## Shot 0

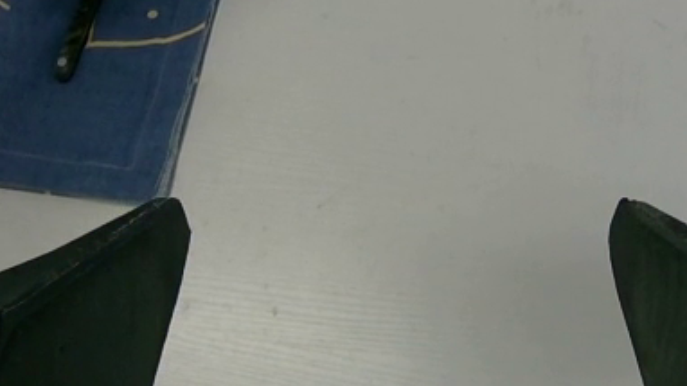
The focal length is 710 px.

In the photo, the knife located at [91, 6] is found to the left of the gripper.
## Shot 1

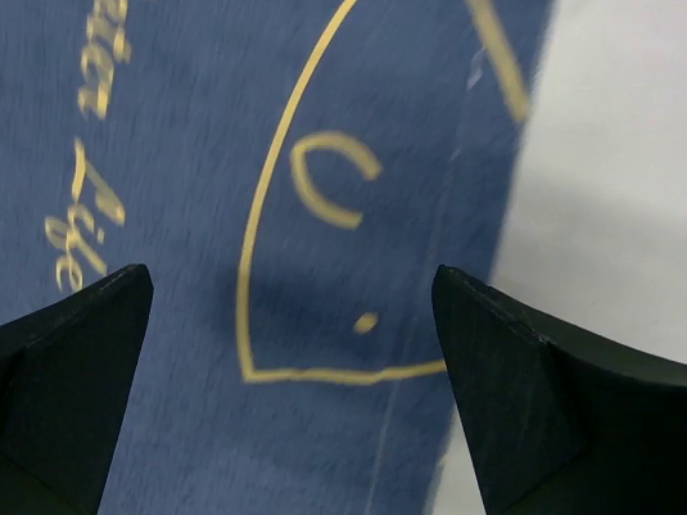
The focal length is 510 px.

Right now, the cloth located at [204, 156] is 6.5 cm from the gripper tips.
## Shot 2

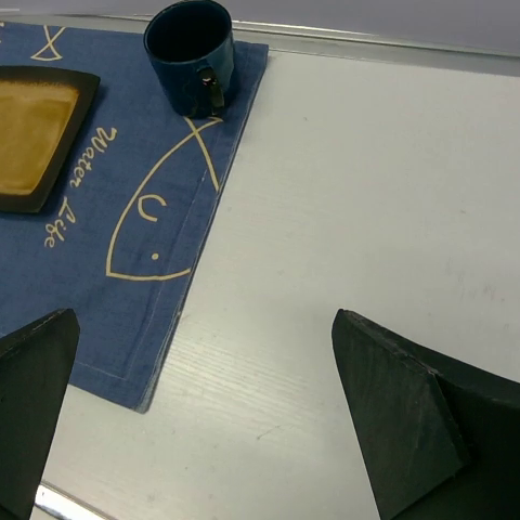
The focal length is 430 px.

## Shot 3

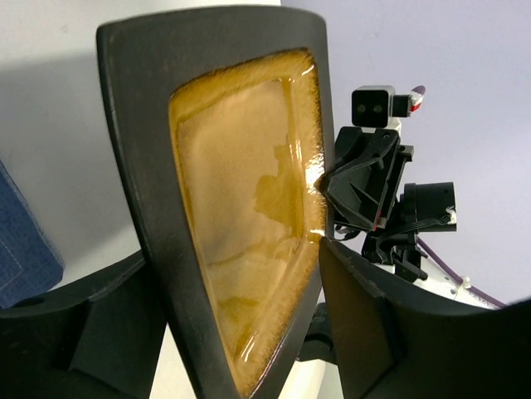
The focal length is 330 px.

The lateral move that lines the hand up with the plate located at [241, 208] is 0.5 cm to the left.
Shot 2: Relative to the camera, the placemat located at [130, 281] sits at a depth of 40.8 cm.
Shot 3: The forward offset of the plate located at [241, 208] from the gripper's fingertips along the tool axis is 1.5 cm.
